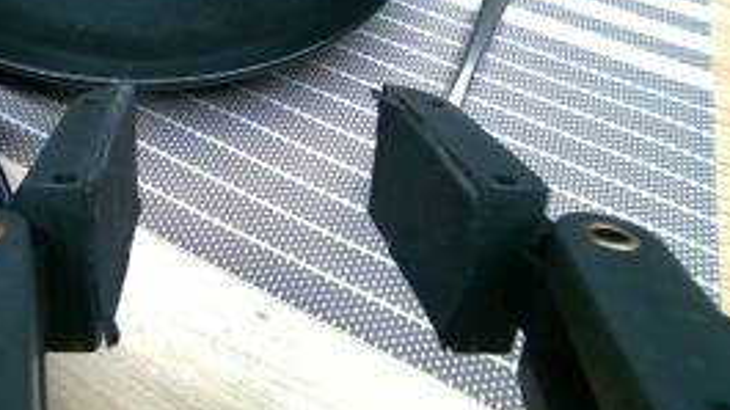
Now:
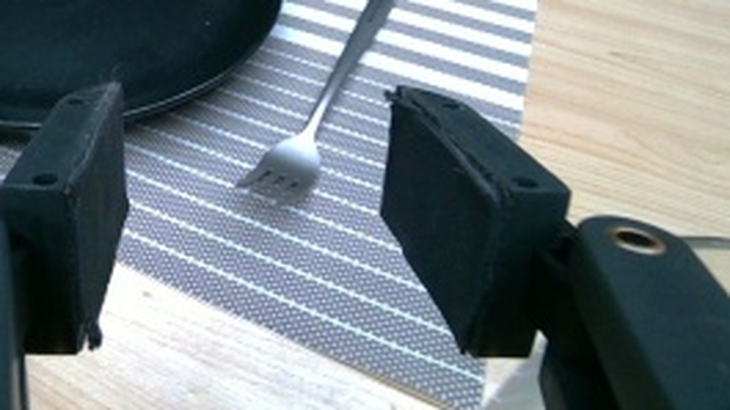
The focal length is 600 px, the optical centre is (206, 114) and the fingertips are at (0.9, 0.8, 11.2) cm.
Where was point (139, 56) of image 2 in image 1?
out of view
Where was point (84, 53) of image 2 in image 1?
out of view
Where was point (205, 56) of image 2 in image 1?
[314, 0]
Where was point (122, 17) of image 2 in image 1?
out of view
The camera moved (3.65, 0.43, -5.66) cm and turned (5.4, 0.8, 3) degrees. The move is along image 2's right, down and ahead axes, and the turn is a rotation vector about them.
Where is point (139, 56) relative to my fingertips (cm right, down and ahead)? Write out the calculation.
In image 1: out of view, so can't triangulate
Depth by eye ≈ 28.7 cm
Right of the camera = (x − centre x) × depth / focal length = (139 − 206) × 28.7 / 600 = -3.2 cm
Down from the camera = (y − centre y) × depth / focal length = (56 − 114) × 28.7 / 600 = -2.8 cm
From the fingertips = (right, down, depth) − fingertips = (-3.2, -2.8, 28.7) − (0.9, 0.8, 11.2) = (-4.1, -3.6, 17.5) cm
Would closing now pinch that exact spot? no
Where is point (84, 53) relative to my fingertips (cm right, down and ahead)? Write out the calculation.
In image 1: out of view, so can't triangulate
Depth by eye ≈ 28.9 cm
Right of the camera = (x − centre x) × depth / focal length = (84 − 206) × 28.9 / 600 = -5.9 cm
Down from the camera = (y − centre y) × depth / focal length = (53 − 114) × 28.9 / 600 = -2.9 cm
From the fingertips = (right, down, depth) − fingertips = (-5.9, -2.9, 28.9) − (0.9, 0.8, 11.2) = (-6.8, -3.7, 17.7) cm
Would closing now pinch that exact spot? no
